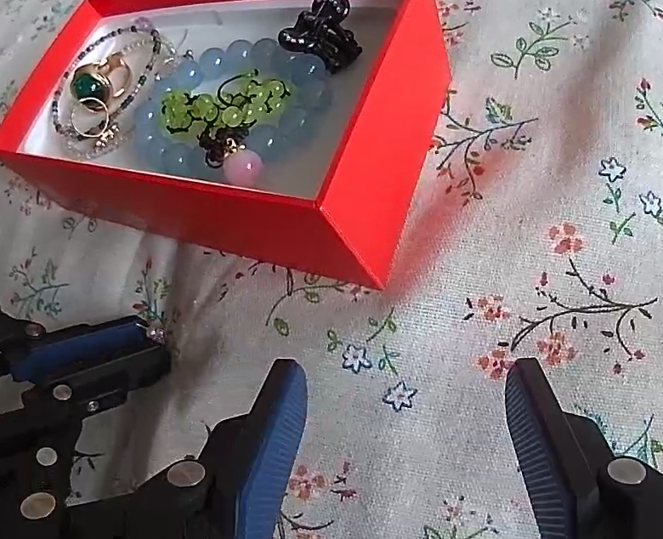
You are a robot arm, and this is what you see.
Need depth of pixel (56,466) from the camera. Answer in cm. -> 13.5 centimetres.
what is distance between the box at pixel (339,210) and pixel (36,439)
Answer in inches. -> 4.7 inches.
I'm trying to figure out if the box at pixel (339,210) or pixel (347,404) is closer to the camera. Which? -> The box at pixel (339,210).
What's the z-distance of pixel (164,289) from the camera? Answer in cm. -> 20.5 centimetres.
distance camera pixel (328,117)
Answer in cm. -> 15.3 centimetres.
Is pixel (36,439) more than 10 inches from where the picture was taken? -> No.
